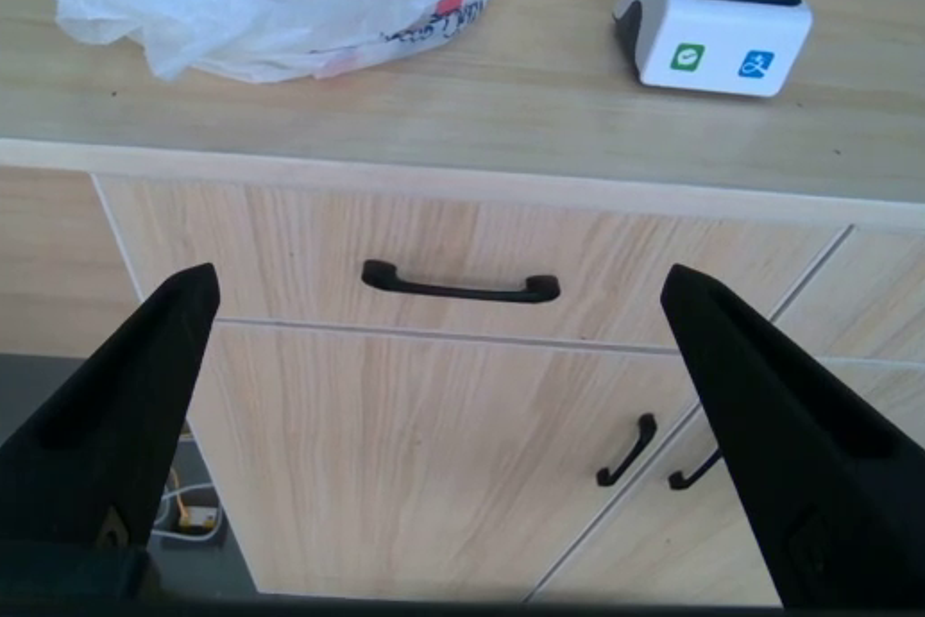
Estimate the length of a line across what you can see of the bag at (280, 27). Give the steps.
Physical span ≈ 26.1 cm
Endpoints: (61, 27), (464, 27)
Apparent span = 464 - 61 = 403 px
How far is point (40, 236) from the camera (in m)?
1.06
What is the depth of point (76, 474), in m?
0.08
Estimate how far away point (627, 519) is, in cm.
71.2
